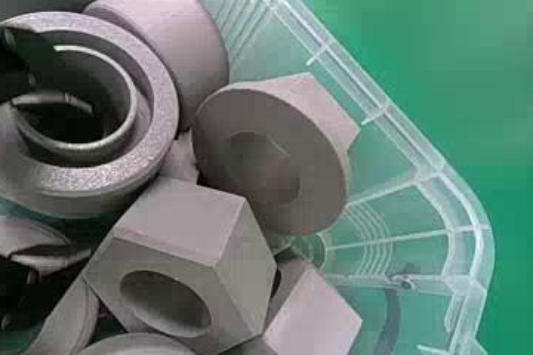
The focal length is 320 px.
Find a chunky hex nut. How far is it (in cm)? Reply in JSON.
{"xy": [179, 269], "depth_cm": 14.1}
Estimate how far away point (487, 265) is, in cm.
17.1
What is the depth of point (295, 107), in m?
0.143
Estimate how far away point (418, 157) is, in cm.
18.4
